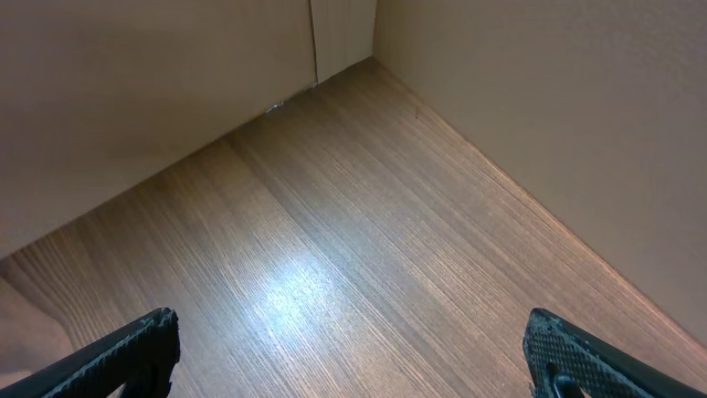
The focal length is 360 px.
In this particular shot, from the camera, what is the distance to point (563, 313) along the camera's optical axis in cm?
41.8

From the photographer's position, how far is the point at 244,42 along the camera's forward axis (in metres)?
0.464

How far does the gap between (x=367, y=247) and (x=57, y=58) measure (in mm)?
380

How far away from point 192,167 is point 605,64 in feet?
1.668

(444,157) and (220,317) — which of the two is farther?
(444,157)

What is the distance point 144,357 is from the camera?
8.0cm

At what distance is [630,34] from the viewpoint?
29.4 centimetres

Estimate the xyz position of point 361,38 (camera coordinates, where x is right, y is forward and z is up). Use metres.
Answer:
(0.010, 0.582, 0.264)

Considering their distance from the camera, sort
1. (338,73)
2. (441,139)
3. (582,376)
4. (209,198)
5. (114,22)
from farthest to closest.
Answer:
(338,73)
(441,139)
(209,198)
(114,22)
(582,376)

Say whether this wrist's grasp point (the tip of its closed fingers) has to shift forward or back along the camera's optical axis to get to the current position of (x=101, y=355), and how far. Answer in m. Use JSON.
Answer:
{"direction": "back", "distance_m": 0.027}

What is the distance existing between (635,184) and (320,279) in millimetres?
355

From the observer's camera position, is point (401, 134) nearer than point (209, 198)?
No

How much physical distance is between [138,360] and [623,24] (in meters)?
0.390

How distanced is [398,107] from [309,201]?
21.6 cm

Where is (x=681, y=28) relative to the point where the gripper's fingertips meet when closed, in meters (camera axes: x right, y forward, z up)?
(0.245, 0.171, 0.162)

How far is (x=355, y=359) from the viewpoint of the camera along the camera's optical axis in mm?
393

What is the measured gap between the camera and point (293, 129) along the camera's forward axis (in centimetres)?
55.1

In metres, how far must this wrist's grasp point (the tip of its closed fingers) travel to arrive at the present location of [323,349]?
0.333

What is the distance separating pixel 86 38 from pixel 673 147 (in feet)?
1.831

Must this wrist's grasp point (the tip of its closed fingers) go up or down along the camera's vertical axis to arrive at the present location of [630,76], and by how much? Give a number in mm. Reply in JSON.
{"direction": "up", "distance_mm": 142}

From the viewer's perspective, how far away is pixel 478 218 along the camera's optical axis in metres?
0.478

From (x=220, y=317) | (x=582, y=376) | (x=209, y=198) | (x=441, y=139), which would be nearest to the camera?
(x=582, y=376)

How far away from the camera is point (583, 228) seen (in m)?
0.451

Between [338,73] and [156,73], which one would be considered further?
[338,73]

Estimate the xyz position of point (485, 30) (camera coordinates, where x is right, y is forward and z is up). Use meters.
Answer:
(0.148, 0.407, 0.194)

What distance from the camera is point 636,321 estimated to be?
41.4 centimetres

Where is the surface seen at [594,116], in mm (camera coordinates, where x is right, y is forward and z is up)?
(241, 358, 84)
